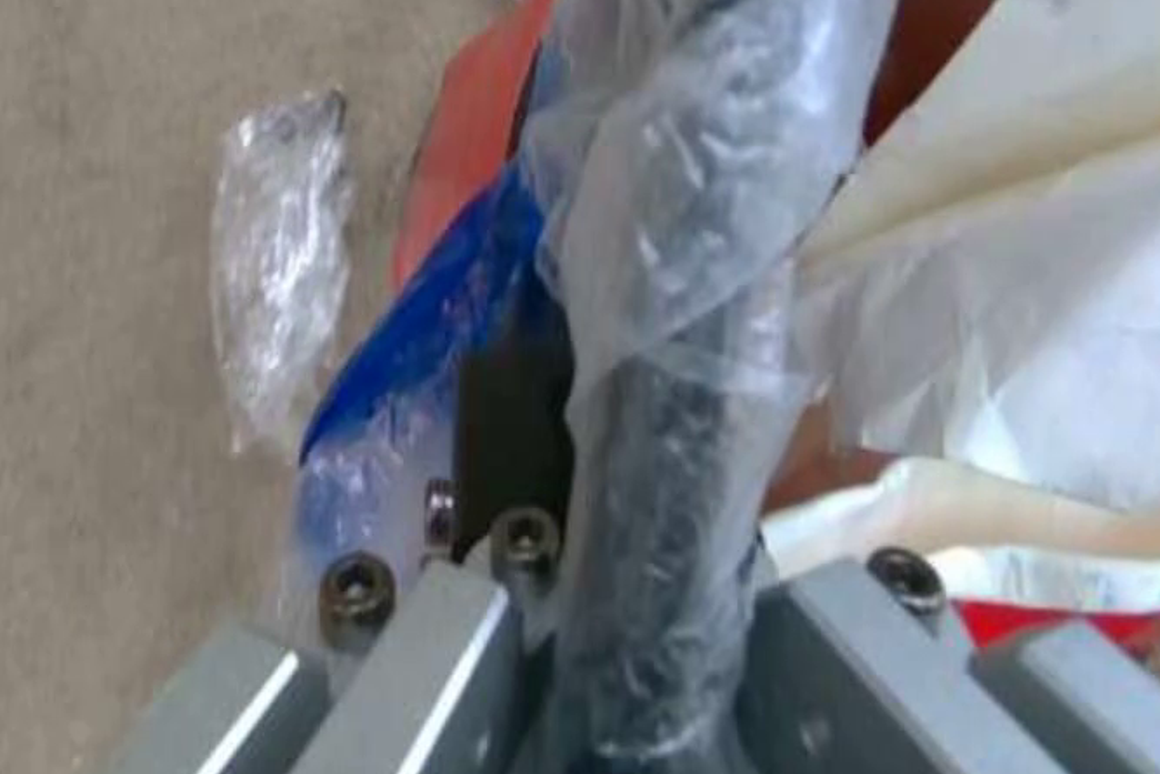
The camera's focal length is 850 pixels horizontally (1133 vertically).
(1) How wide is the plastic bag located at (x=280, y=193), for grasping purposes?
Solution: 6.7cm or so.
(2) How far does the camera sit from the plastic bag located at (x=280, y=193)?
Solution: About 42.5cm.
